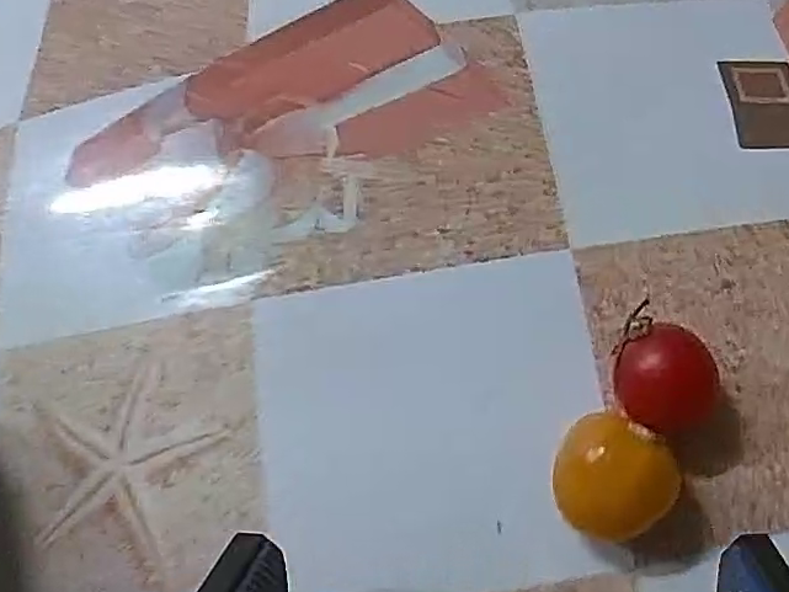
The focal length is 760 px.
Prompt: Find the true width of the yellow cherry tomato located at (619, 480). I need it in inches.
Response: ~0.8 inches

